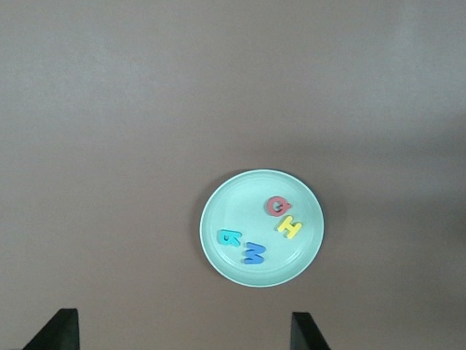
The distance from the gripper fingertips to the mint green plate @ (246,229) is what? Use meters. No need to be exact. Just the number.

0.45

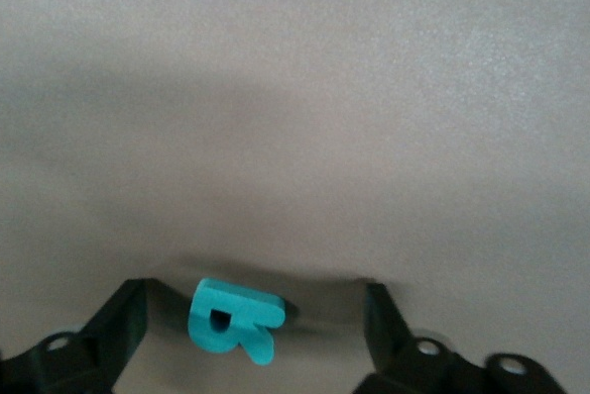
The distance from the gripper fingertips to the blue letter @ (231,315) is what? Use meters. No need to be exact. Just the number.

0.03

